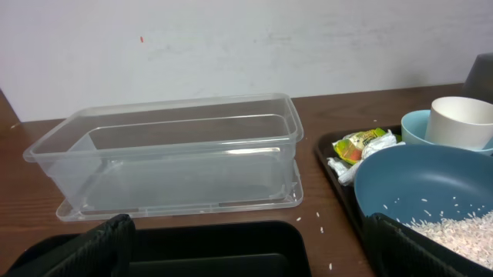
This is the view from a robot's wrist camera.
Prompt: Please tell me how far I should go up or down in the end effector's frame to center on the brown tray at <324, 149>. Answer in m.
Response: 0.123 m down

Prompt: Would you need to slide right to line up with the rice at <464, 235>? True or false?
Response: true

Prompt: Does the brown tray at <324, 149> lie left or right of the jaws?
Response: right

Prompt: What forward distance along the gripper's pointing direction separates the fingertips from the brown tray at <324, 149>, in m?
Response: around 0.288 m

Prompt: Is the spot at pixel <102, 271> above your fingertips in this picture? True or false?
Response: false

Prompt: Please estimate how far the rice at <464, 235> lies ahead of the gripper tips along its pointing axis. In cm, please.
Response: around 11.5 cm

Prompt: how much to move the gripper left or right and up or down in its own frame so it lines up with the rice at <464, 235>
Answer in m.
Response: 0.223 m right, 0.129 m down

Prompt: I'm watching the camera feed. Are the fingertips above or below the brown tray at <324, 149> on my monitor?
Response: below

